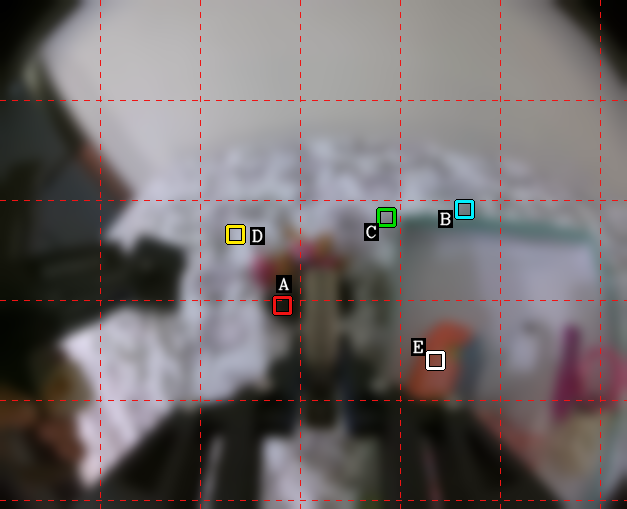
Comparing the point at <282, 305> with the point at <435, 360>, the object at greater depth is the point at <282, 305>.
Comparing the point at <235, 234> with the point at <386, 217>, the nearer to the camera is the point at <386, 217>.
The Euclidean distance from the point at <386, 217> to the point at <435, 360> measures 15.2cm.
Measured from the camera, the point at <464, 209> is 21.5cm away.
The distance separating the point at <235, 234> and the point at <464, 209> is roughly 27.3cm.
